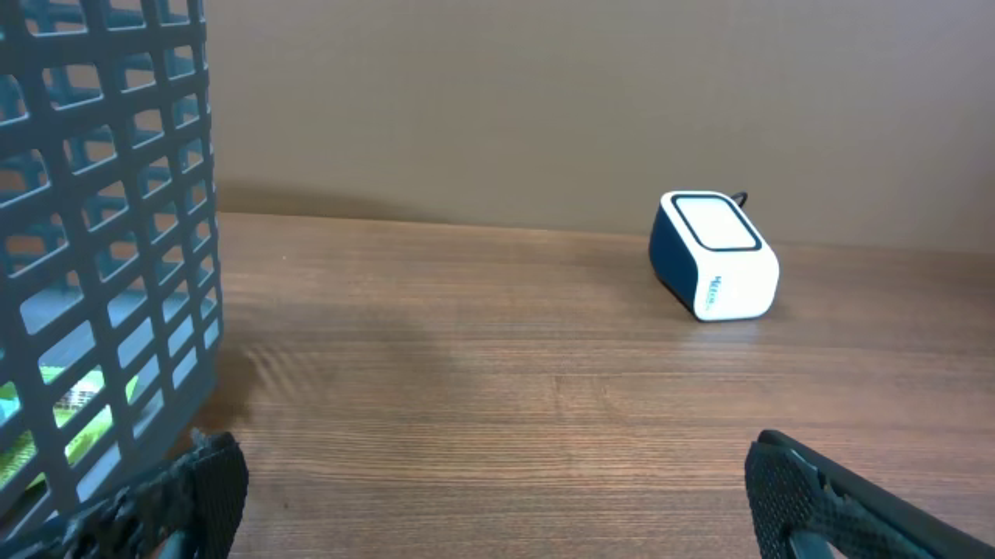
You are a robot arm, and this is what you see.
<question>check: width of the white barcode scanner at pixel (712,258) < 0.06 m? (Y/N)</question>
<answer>N</answer>
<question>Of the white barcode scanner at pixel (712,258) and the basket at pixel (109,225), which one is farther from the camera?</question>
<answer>the white barcode scanner</answer>
